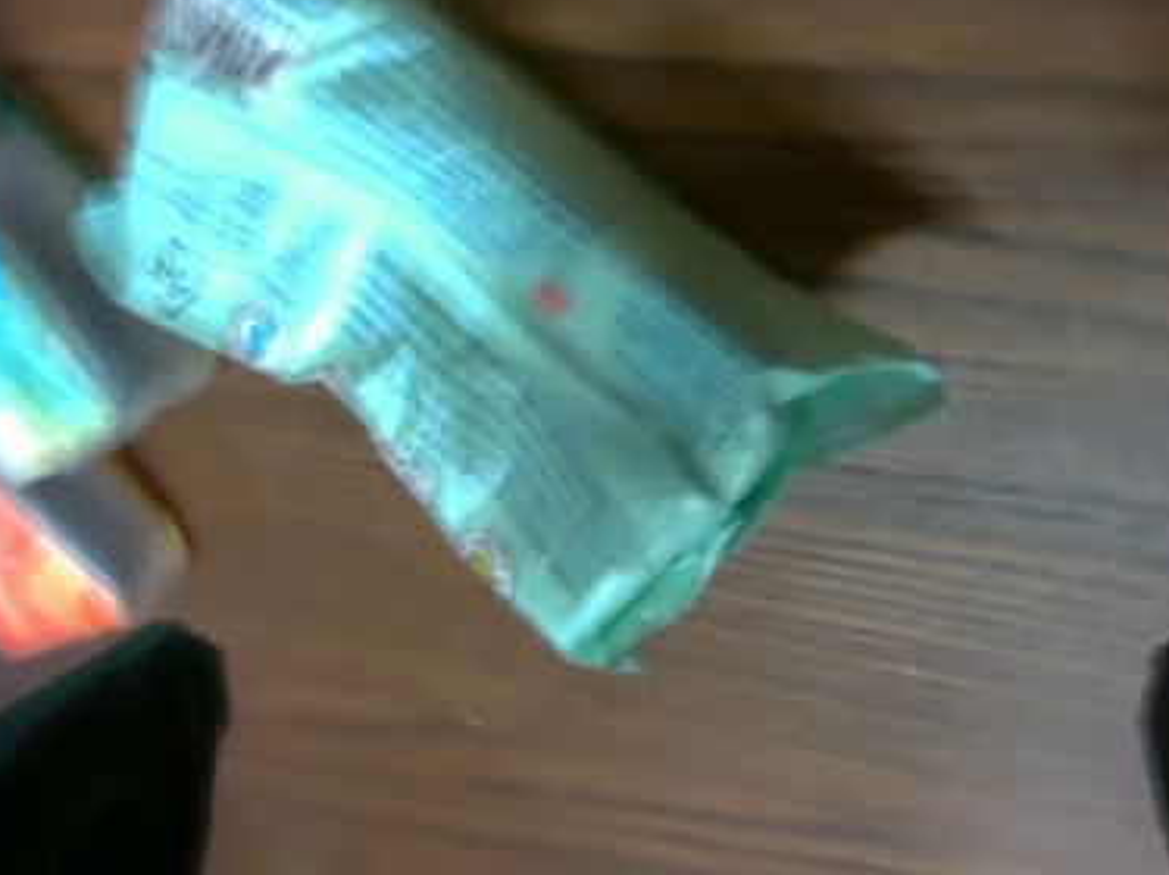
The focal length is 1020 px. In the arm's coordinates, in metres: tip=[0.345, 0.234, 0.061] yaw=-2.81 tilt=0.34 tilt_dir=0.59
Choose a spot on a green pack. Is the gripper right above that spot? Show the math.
Green pack: pixel (373, 220)
Where the gripper would land: (810, 438)
Offset right in the image: about -0.064 m
Offset up in the image: about 0.019 m
Image right, in the arm's axes = (cos(yaw), sin(yaw)) = (cos(-2.81), sin(-2.81)) = (-0.946, -0.326)
Image up, in the arm's axes = (-sin(yaw), cos(yaw)) = (0.326, -0.946)
Move = offset right * image right + offset up * image up = -0.064 * (-0.946, -0.326) + 0.019 * (0.326, -0.946) = (0.067, 0.003) m
Goal = tip + move = (0.345, 0.234) + (0.067, 0.003) = (0.412, 0.237) m
Length of the move = sqrt(0.067^2 + 0.003^2) = 0.067 m
Lined up (within 0.02 m)? 0.067 >= 0.02, so no
